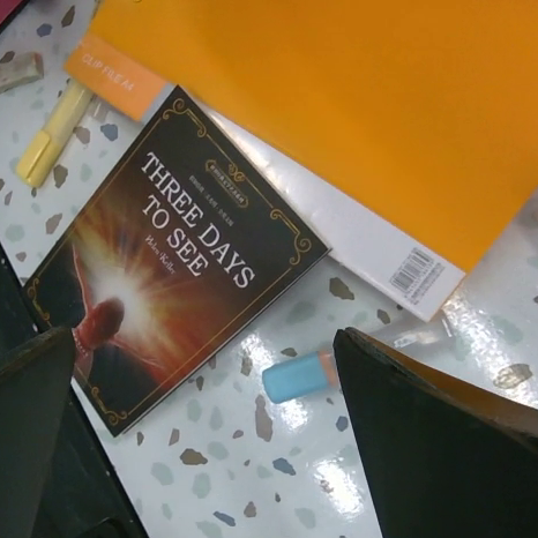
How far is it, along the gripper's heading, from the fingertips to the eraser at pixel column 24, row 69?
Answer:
About 30.5 cm
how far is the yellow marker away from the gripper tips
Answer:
About 28.3 cm
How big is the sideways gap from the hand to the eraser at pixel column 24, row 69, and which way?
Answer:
Left by 15.5 cm
